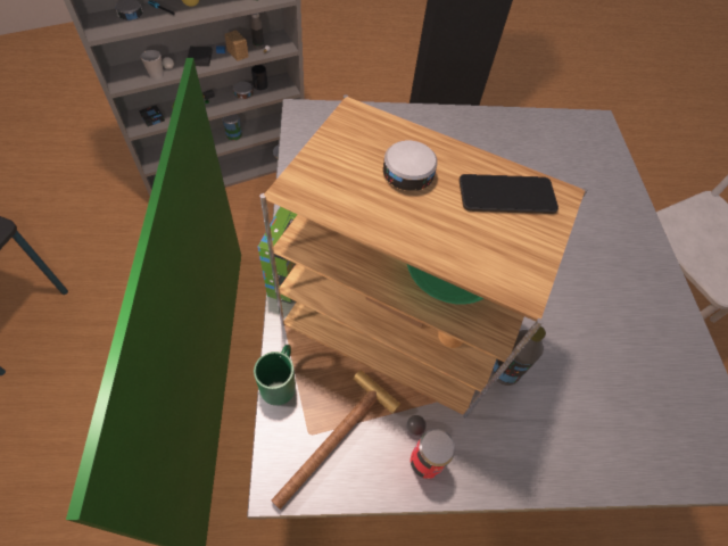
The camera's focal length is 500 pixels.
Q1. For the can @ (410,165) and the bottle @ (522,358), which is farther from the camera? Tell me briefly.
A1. The bottle is further.

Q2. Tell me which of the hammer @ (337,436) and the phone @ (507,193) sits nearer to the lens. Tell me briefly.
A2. The phone is closer.

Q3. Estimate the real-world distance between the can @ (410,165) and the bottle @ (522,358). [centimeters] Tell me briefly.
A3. About 46.3 centimeters apart.

